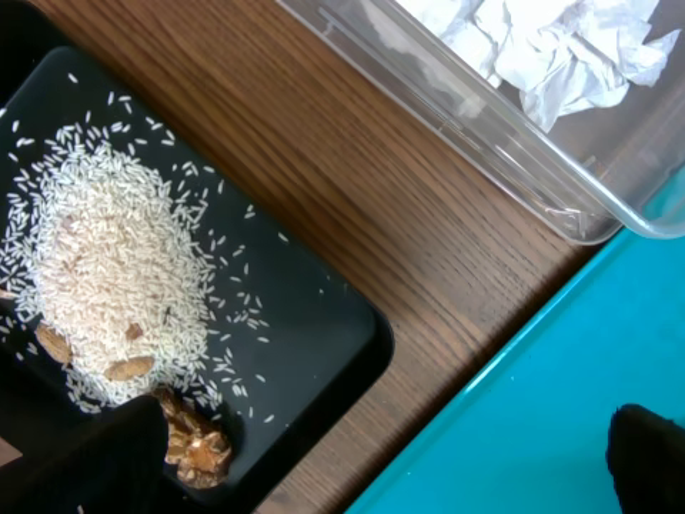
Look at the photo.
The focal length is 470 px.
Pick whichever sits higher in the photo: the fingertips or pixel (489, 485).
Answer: the fingertips
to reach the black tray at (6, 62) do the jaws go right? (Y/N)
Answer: N
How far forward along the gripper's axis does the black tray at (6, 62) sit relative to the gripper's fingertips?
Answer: 0.201m
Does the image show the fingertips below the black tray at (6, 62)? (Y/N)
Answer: Y
